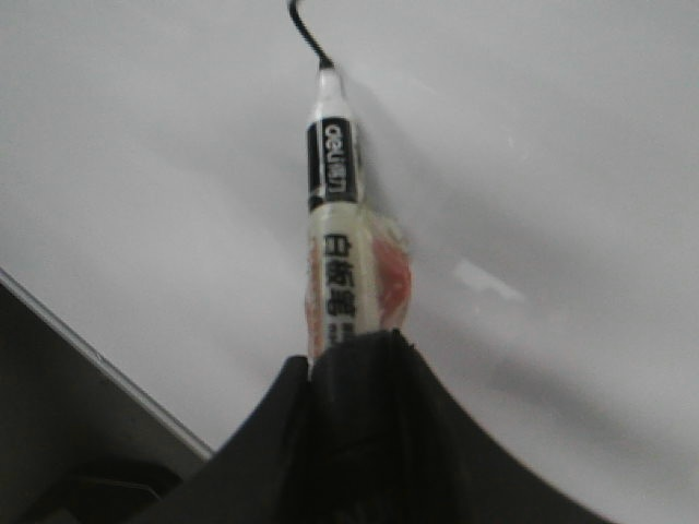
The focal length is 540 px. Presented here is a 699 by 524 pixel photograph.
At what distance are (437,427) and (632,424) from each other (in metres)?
0.128

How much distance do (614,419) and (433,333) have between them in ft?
0.220

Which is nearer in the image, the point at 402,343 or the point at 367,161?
the point at 402,343

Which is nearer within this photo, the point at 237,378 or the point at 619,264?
the point at 619,264

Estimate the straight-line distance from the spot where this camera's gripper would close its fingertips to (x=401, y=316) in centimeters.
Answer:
7.3

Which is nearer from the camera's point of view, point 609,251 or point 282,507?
point 282,507

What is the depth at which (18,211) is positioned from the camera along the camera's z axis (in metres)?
0.327

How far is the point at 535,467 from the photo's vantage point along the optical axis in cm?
19.8

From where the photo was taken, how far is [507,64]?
182 mm

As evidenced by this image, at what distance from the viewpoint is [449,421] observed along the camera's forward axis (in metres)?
0.083

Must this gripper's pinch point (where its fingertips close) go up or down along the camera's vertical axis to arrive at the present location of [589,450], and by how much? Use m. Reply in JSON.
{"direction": "down", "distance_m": 0.038}

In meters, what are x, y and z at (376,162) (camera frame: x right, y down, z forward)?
(0.012, -0.034, 0.208)

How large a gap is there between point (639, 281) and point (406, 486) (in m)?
0.139

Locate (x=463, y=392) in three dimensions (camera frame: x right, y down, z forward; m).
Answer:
(0.045, 0.055, 0.209)

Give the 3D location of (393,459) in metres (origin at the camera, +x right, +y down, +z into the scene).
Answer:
(0.007, 0.029, 0.075)

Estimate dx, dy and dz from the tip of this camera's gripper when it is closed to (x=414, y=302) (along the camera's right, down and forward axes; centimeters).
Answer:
(2.4, -1.1, 9.5)

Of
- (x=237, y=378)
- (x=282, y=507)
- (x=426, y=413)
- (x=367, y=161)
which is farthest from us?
(x=237, y=378)

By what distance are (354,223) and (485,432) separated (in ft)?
0.199

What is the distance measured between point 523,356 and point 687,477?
60 mm

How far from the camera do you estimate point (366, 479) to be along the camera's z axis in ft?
0.296

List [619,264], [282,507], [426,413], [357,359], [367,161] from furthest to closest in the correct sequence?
1. [367,161]
2. [619,264]
3. [357,359]
4. [426,413]
5. [282,507]

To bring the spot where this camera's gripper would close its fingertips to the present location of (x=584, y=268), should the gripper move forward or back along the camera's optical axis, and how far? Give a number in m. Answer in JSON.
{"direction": "forward", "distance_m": 0.065}

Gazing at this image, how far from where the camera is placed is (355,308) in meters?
0.116

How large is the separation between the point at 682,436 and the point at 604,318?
0.042 metres

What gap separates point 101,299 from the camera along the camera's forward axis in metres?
0.325

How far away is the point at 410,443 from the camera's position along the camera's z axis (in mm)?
83

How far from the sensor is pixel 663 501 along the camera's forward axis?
17.2 cm
